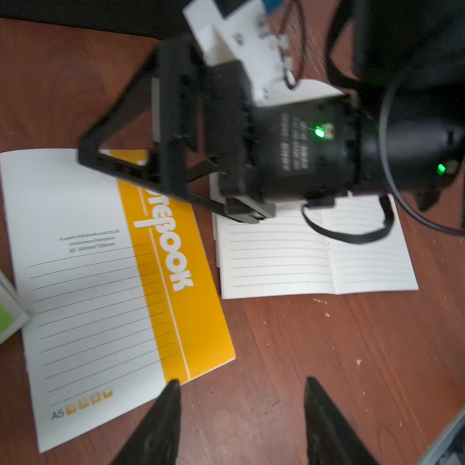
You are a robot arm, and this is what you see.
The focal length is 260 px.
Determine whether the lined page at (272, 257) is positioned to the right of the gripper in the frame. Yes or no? Yes.
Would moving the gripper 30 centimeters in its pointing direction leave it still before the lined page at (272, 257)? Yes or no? No.
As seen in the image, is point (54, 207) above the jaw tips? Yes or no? Yes.
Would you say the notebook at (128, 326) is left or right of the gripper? Relative to the end effector, the notebook at (128, 326) falls on the left.
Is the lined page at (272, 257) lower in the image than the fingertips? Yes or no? No.
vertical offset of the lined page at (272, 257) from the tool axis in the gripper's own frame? In gripper coordinates, the vertical correction needed to align with the lined page at (272, 257) is 4.8 centimeters down.
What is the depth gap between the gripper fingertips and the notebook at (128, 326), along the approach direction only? Measured along the approach axis, the fingertips are short of the notebook at (128, 326) by 9.1 centimeters.
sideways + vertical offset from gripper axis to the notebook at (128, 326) The alignment correction needed for the notebook at (128, 326) in the end effector's frame is 9.1 centimeters left and 6.0 centimeters down.
